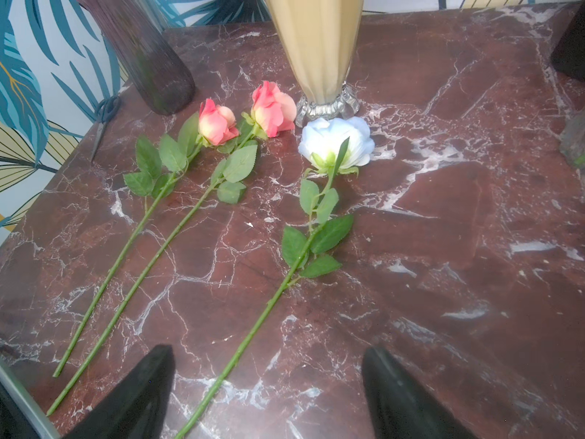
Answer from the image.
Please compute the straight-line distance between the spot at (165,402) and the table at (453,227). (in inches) 11.5 in
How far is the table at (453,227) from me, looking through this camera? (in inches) 10.9 in
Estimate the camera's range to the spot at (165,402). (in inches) 3.4 in
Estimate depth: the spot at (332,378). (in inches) 9.5 in
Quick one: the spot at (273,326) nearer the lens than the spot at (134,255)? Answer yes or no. Yes
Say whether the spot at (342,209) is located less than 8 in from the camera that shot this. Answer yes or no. No
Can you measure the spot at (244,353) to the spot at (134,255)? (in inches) 8.5 in
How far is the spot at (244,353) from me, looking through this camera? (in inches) 10.4 in
